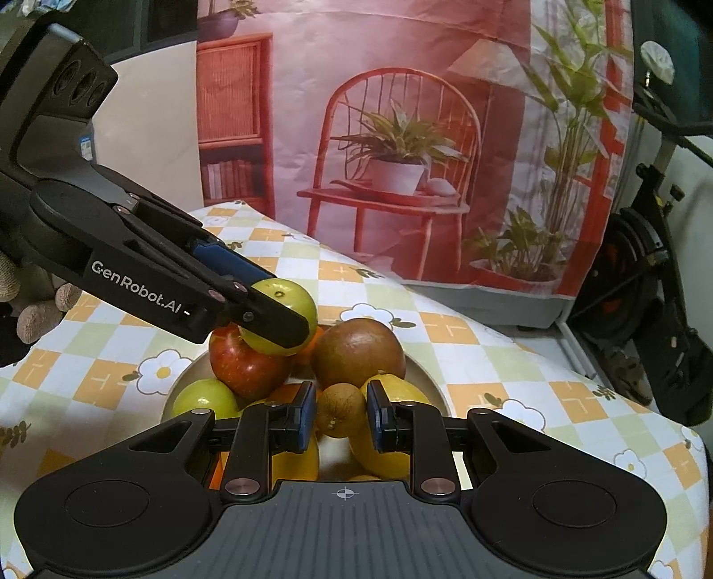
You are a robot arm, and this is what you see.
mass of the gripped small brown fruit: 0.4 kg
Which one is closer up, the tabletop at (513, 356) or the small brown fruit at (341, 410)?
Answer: the small brown fruit
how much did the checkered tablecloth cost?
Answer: i can't tell the tablecloth's price from a photo.
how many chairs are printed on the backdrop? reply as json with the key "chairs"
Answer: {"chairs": 1}
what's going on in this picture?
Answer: black robot grippers are reaching over a plate of mixed fruit on a checkered tablecloth, with a printed backdrop of a chair and plants behind.
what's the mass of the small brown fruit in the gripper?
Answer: 0.4 kg
